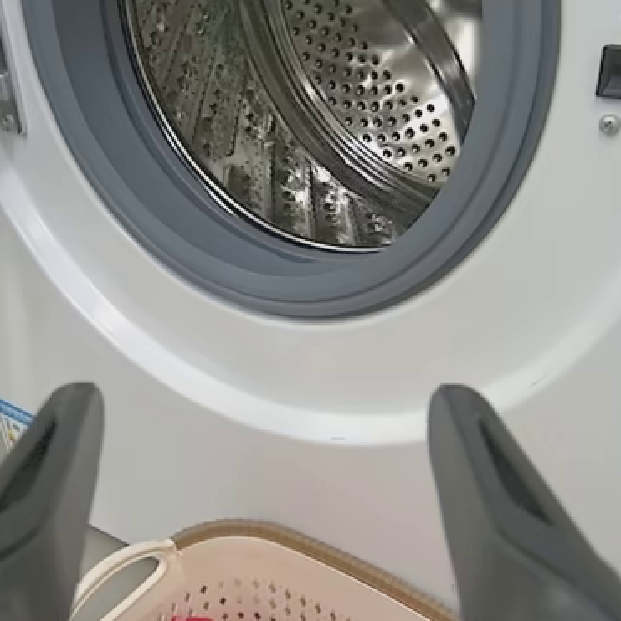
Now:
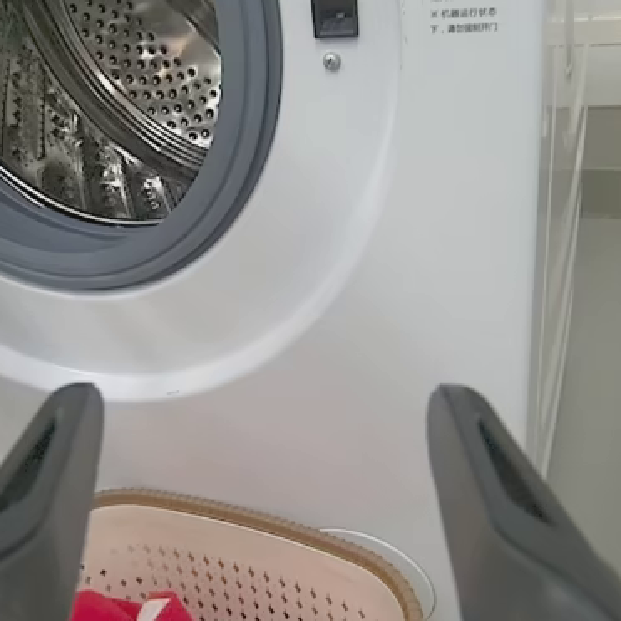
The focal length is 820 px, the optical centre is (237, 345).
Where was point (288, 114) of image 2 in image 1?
[541, 170]
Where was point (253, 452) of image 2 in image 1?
[411, 520]
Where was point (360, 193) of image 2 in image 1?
[607, 274]
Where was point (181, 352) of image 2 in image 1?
[353, 397]
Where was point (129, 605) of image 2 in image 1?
out of view
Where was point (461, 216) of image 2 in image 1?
out of view
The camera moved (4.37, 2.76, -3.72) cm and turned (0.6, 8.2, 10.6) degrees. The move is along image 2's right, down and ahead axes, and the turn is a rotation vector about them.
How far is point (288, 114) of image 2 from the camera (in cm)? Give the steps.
Same point in image 1: (541, 170)
Lens distortion: small
Without the rotation = (541, 170) rotated by (-0.6, -8.2, -10.6) degrees = (379, 145)
Shift in x = 379 − 288 = 91 px
Pixels from centre = 379 − 237 = 142 px
Depth = (focal length × move right − pixels from centre × move ahead) / shift = (820 × 4.37 − 142 × (-3.72)) / 91 = (3583.4 − (-528.24)) / 91 = 4111.64 / 91 = 45.2 cm
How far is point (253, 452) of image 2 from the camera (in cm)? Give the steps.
Same point in image 1: (411, 520)
Lens distortion: small
Without the rotation = (411, 520) rotated by (-0.6, -8.2, -10.6) degrees = (321, 501)
Shift in x = 321 − 253 = 68 px
Pixels from centre = 321 − 237 = 84 px
Depth = (focal length × move right − pixels from centre × move ahead) / shift = (820 × 4.37 − 84 × (-3.72)) / 68 = (3583.4 − (-312.48)) / 68 = 3895.88 / 68 = 57.3 cm
